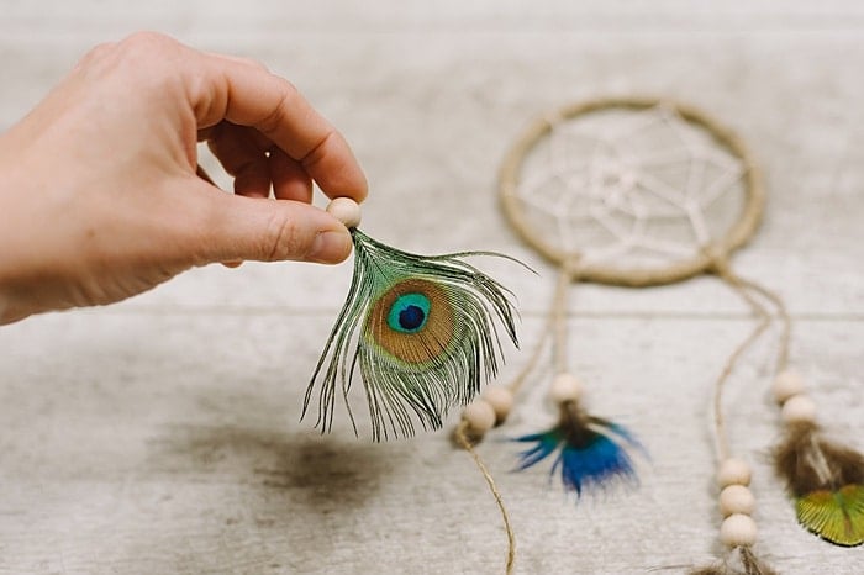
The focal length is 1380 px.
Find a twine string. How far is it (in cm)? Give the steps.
Location: (738, 352)
Edge pixels: (721, 460), (726, 256)
Size in pixels = sqrt((726 - 721)^2 + (460 - 256)^2) = 204 px
True size: about 9.6 cm
Distance = focal length * true size / size in pixels = 1380 * 9.6 / 204 = 64.9 cm
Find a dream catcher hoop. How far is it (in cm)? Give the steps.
Location: (631, 188)
Edge pixels: (500, 180), (764, 195)
Size in pixels = sqrt((764 - 500)^2 + (195 - 180)^2) = 264 px
True size: about 13.3 cm
Distance = focal length * true size / size in pixels = 1380 * 13.3 / 264 = 69.5 cm
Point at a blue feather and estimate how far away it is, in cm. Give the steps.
Location: (584, 450)
Edge pixels: (515, 439), (644, 453)
Size in pixels = sqrt((644 - 515)^2 + (453 - 439)^2) = 130 px
True size: about 5.6 cm
Distance = focal length * true size / size in pixels = 1380 * 5.6 / 130 = 59.4 cm
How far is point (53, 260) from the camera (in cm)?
50.3
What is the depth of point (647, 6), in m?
0.788
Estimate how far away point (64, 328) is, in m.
0.658
